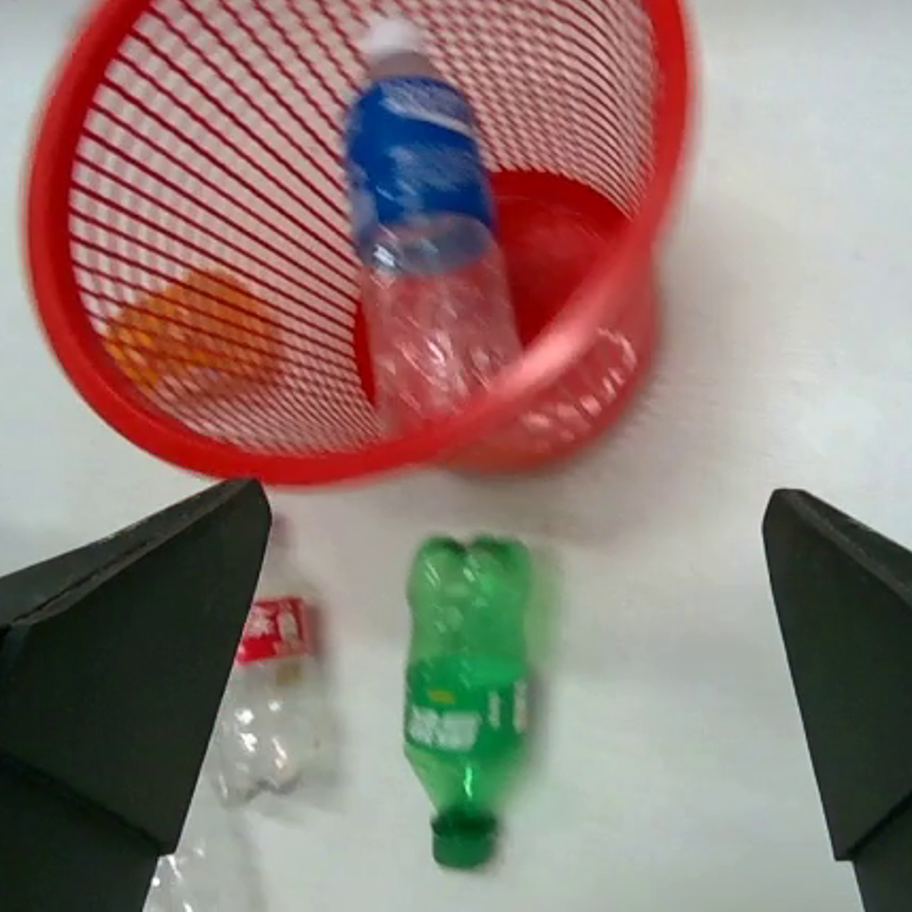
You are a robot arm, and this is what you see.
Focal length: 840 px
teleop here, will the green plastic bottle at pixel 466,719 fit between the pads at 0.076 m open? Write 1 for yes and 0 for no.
1
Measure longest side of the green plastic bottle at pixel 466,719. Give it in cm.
16.0 cm.
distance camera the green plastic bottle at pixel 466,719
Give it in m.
0.388 m.
